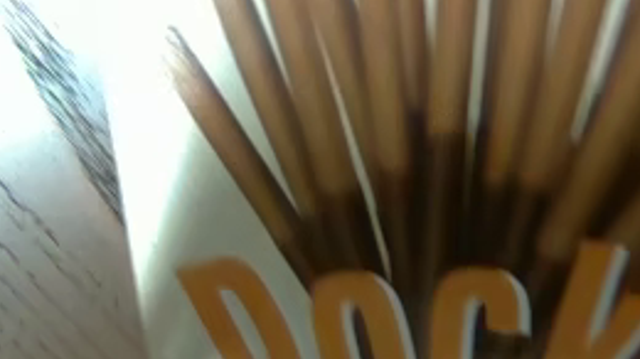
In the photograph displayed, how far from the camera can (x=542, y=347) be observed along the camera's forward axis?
8.5 cm

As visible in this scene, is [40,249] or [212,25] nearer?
[212,25]

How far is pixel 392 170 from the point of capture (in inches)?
3.13

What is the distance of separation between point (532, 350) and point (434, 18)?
0.123ft

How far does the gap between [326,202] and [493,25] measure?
24 millimetres

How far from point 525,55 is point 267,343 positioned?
0.141 feet

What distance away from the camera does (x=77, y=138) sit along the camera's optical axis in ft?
0.367

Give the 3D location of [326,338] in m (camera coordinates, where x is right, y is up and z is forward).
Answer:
(0.001, -0.018, 0.089)

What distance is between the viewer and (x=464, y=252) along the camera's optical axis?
0.267ft

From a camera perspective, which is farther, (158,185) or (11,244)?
(11,244)

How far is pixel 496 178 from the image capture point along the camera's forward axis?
0.078m

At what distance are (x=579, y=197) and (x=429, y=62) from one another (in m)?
0.020

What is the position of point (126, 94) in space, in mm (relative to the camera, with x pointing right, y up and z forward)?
(-19, 8, 82)

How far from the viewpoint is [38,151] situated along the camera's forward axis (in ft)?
0.373

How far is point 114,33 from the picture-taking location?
80 mm

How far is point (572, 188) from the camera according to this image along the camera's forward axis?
0.077m

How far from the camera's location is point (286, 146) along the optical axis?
0.265 ft

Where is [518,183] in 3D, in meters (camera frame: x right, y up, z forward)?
(0.020, 0.000, 0.078)

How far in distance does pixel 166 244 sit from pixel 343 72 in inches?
1.11

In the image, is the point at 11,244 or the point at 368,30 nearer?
the point at 368,30
